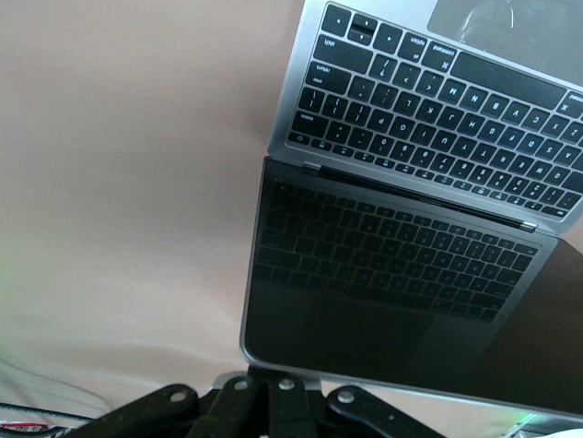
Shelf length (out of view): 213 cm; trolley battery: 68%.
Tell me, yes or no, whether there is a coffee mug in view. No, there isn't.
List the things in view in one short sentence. An open laptop, a pale surface, some cables and a black gripper are in view.
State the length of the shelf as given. 213 cm
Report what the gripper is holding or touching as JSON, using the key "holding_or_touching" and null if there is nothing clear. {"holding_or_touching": null}
At what distance from the camera does the screen located at column 392, row 274 appear in inches? 8 inches
How far back from the lens is the surface at column 239, row 174 in inches? 12 inches
How far do you reckon the screen located at column 392, row 274 is from the surface at column 160, row 309 in inches? 11 inches
Can you tell me which is farther away, the surface at column 160, row 309 or the surface at column 222, row 423? The surface at column 160, row 309
